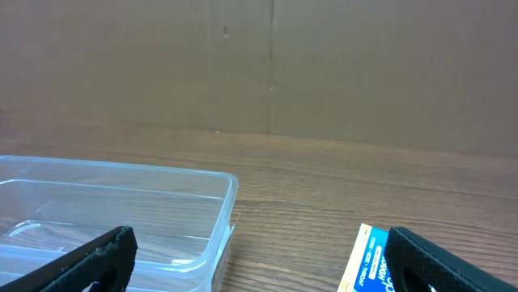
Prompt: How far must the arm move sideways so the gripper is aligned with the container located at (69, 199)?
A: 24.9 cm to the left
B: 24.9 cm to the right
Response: A

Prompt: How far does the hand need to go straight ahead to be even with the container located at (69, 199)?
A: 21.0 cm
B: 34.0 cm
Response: A

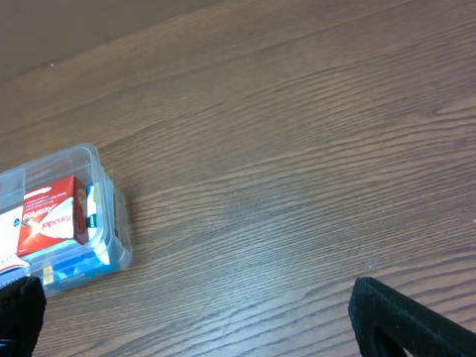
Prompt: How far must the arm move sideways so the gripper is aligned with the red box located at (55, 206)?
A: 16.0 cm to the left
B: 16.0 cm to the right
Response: A

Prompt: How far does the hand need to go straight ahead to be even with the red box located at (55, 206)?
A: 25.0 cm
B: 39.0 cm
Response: A

